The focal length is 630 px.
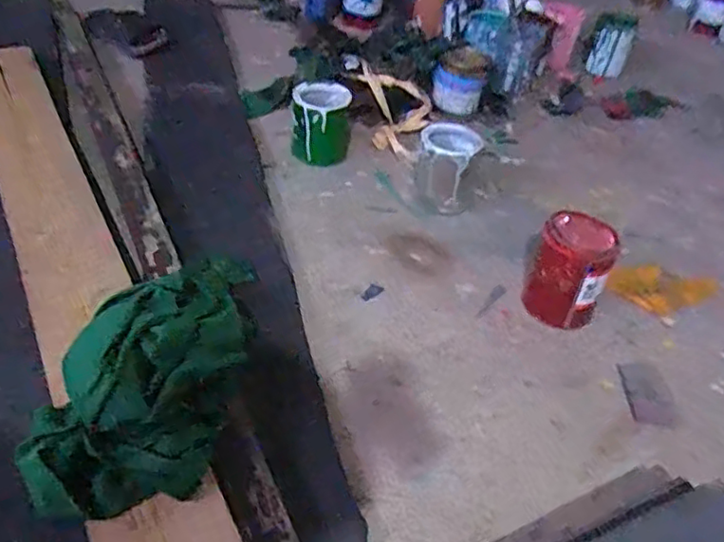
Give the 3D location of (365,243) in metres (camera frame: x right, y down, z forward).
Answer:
(0.006, -0.046, 1.042)

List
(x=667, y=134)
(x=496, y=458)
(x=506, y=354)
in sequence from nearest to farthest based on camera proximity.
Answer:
(x=496, y=458) < (x=506, y=354) < (x=667, y=134)

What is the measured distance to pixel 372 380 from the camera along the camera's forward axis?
0.847 meters

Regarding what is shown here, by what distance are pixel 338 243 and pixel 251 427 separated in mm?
411

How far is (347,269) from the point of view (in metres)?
0.992

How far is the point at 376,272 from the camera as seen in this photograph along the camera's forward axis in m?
1.000

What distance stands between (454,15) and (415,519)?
1256mm

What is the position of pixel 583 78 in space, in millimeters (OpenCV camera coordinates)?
(538, -470, 1535)

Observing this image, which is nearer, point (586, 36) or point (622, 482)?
point (622, 482)

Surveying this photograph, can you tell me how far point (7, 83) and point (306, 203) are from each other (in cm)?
66.2

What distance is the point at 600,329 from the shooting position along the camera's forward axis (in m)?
0.943

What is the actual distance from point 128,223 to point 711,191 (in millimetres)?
1144

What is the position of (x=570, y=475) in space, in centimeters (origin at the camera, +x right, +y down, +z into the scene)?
(25.4, 24.9, 76.7)

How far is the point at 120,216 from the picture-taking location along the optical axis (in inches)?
37.94

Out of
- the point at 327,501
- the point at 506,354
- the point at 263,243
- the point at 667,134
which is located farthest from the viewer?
the point at 667,134

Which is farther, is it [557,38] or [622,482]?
[557,38]

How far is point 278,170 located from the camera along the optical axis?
1185 millimetres

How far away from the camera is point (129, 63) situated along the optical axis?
52.50 inches

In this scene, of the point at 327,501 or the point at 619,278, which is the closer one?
the point at 327,501

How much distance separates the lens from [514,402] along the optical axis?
2.773 feet

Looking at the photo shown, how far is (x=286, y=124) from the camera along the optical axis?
129.2 centimetres

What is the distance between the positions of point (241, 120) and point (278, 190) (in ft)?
1.041

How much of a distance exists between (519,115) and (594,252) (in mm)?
636
